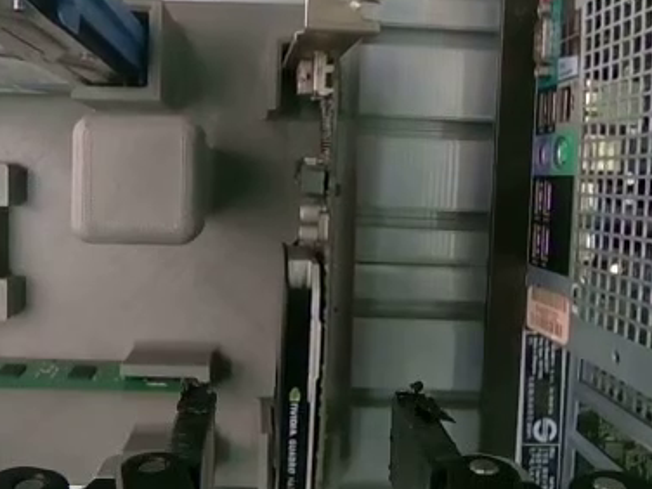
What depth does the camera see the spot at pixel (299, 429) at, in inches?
Around 8.9 in.
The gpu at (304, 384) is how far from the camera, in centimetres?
Close to 22.3 cm.
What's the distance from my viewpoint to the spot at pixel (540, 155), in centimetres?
28.1 cm.
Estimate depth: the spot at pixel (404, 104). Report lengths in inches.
I'd say 11.8 in.
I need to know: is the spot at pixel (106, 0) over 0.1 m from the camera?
yes
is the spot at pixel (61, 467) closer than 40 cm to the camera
yes
